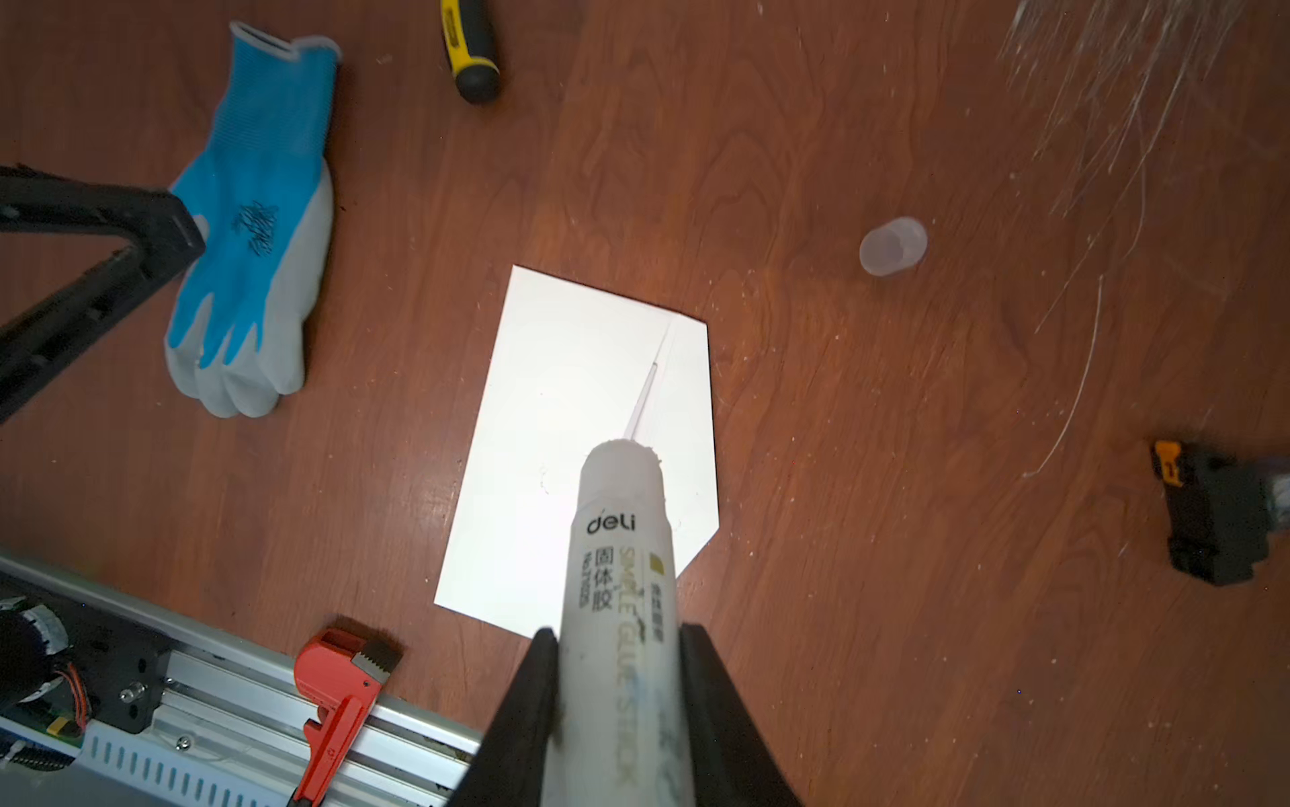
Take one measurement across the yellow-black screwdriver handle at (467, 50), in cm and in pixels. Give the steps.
Real size ≈ 2.8 cm
Edges: (447, 54), (495, 45)
Apparent size = sqrt((495 - 447)^2 + (54 - 45)^2) = 49 px
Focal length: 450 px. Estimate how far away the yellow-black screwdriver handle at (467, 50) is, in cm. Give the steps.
Depth = focal length * real size / apparent size = 450 * 2.8 / 49 = 25.7 cm
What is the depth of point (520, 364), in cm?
29.3
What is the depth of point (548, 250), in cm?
28.6
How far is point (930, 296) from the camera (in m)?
0.268
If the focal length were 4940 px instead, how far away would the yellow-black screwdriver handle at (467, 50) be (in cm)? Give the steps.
Depth = focal length * real size / apparent size = 4940 * 2.8 / 49 = 282.3 cm
